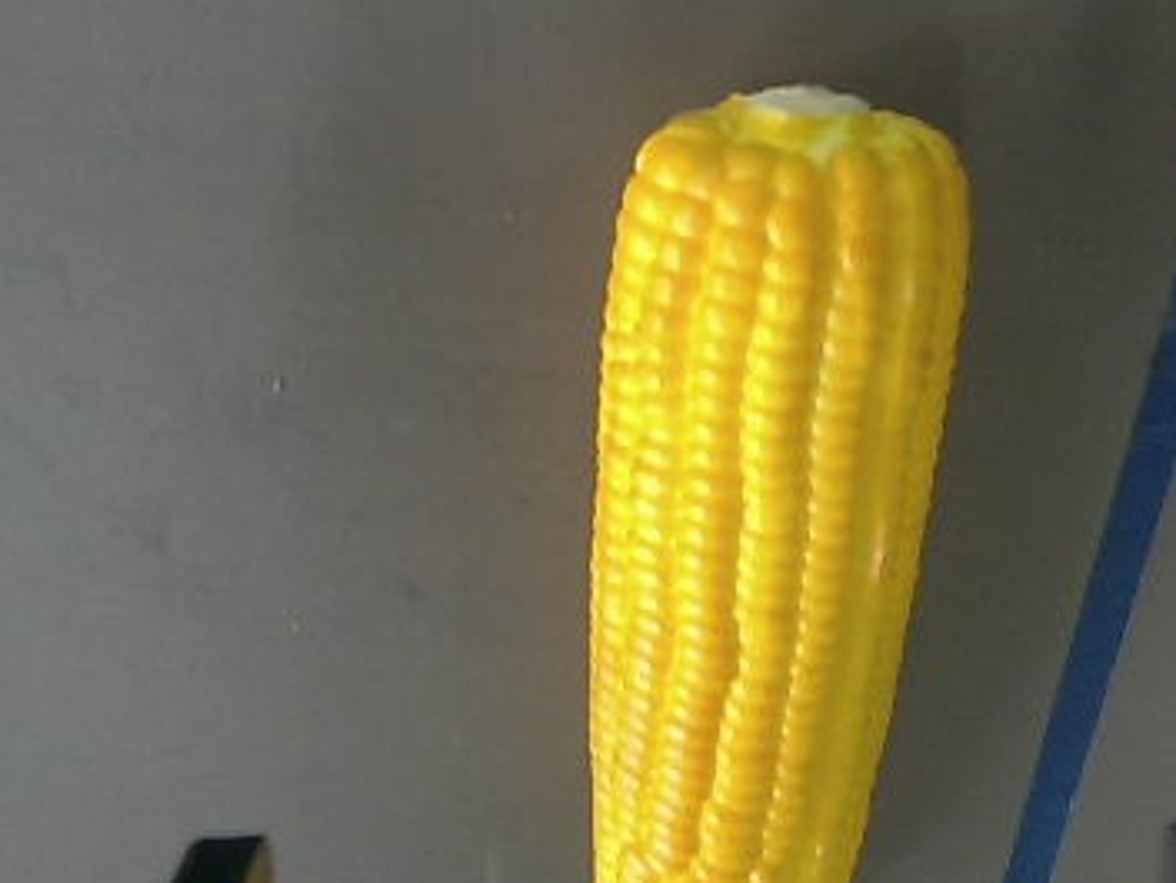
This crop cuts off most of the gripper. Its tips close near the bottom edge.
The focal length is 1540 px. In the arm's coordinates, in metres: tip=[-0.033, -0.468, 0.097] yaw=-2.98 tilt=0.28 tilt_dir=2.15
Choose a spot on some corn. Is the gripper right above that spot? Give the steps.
Corn: pixel (794, 218)
Going straight down, the gripper lands at: (612, 542)
Offset right in the picture ≈ 0.022 m
Offset up in the picture ≈ 0.052 m
Picture right, in the arm's axes = (cos(yaw), sin(yaw)) = (cos(-2.98), sin(-2.98)) = (-0.987, -0.161)
Picture up, in the arm's axes = (-sin(yaw), cos(yaw)) = (0.161, -0.987)
Move = offset right * picture right + offset up * picture up = 0.022 * (-0.987, -0.161) + 0.052 * (0.161, -0.987) = (-0.013, -0.055) m
Goal = tip + move = (-0.033, -0.468) + (-0.013, -0.055) = (-0.046, -0.523) m
Length of the move = sqrt((-0.013)^2 + (-0.055)^2) = 0.057 m
Lined up (within 0.02 m)? 0.057 >= 0.02, so no
